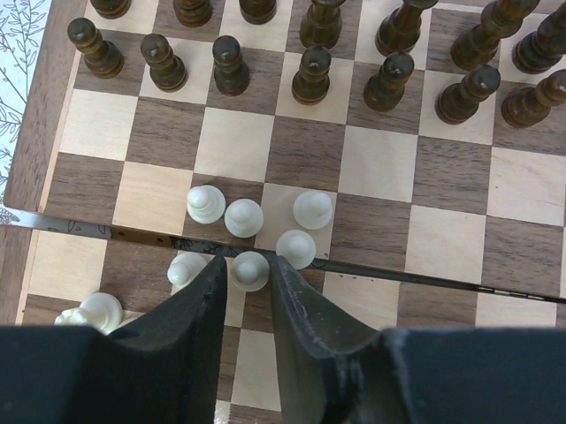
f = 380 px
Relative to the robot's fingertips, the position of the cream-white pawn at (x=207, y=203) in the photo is higher.
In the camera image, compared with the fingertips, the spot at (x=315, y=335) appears lower.
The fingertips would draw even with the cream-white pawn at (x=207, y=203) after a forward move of 13 mm.
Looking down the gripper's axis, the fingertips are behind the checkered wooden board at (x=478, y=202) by 23 mm.
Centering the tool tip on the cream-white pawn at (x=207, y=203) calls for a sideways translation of 15 mm left.
